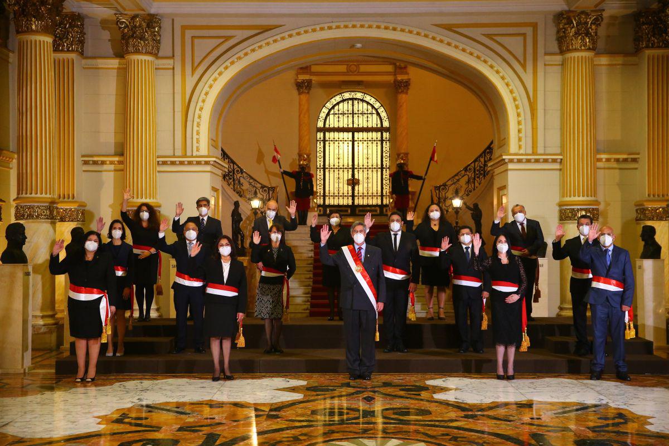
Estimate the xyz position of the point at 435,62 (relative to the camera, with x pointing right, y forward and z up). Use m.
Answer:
(1.53, 11.41, 2.43)

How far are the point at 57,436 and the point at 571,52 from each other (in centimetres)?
835

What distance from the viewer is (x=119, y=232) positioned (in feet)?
25.2

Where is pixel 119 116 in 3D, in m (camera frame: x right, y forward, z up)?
(-3.07, 10.73, 1.52)

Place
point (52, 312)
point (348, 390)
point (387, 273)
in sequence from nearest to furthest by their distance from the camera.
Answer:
point (348, 390), point (387, 273), point (52, 312)

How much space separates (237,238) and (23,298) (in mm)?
4051

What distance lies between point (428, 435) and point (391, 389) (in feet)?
5.38

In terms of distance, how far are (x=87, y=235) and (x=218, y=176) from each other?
172 inches

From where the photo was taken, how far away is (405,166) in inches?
627

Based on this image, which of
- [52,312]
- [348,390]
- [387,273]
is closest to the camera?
[348,390]

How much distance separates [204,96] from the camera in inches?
423

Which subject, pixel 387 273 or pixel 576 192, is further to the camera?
pixel 576 192

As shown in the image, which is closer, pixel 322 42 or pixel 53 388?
pixel 53 388

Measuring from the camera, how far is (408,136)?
713 inches

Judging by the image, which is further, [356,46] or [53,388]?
[356,46]

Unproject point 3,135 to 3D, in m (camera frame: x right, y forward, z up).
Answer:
(-4.59, 10.44, 1.22)

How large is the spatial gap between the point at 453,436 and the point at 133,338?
14.9 ft

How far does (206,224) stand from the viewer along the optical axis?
852 centimetres

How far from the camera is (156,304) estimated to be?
401 inches

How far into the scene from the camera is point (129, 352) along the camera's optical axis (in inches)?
317

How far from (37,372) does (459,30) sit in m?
7.16

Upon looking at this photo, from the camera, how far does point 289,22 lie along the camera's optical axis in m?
10.8

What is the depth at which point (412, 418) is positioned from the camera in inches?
217
